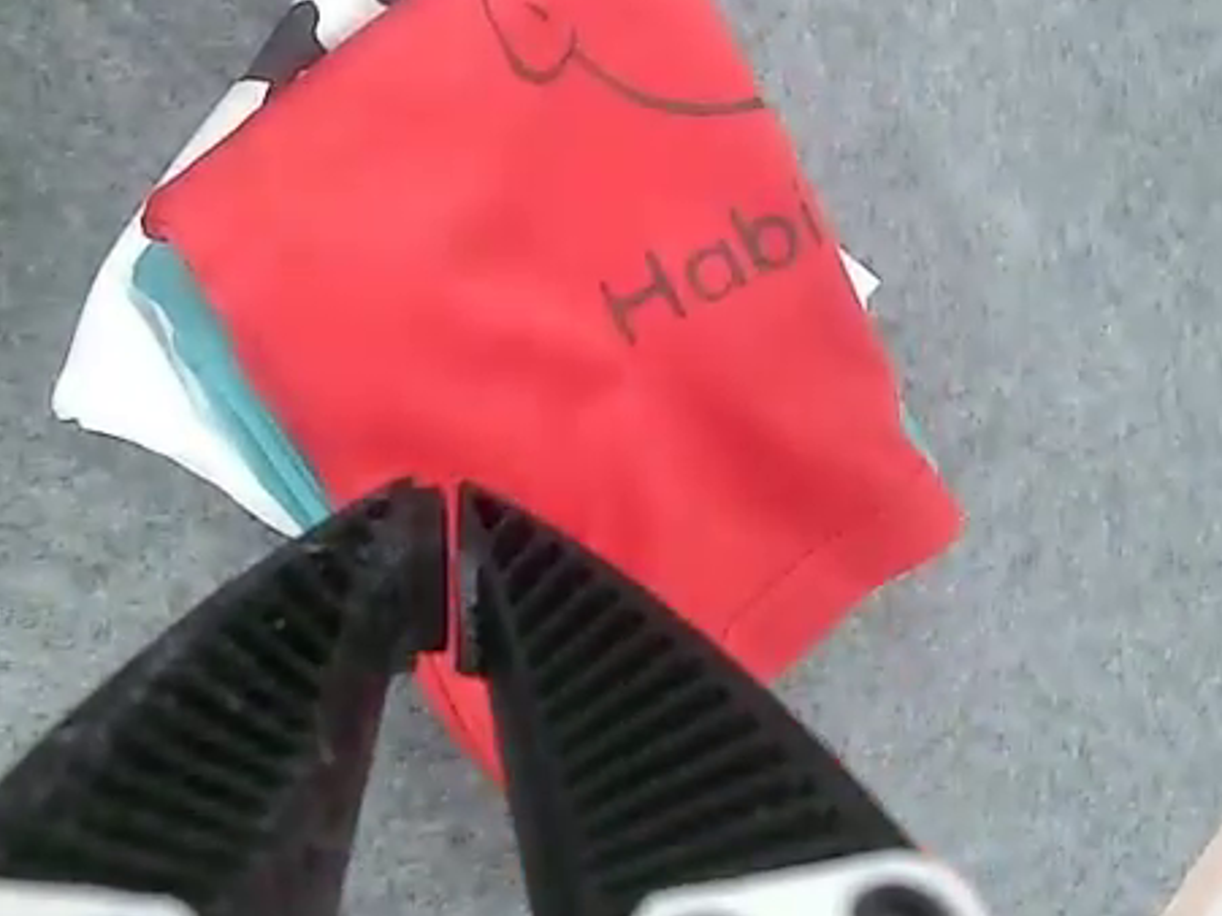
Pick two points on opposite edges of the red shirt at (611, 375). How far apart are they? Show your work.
True span ≈ 17.8 cm
Edge pixels: (373, 25), (801, 655)
Span in pixels = √((801 - 373)² + (655 - 25)²) = 762 px
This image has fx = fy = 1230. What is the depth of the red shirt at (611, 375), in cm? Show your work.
Distance = focal length · true span / span in pixels = 1230 · 17.8 / 762 = 28.7 cm
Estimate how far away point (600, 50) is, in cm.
27.4
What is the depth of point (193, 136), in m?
0.278
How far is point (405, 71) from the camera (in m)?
0.252
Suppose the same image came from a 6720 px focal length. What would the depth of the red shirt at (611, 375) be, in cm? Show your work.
Distance = focal length · true span / span in pixels = 6720 · 17.8 / 762 = 157.0 cm
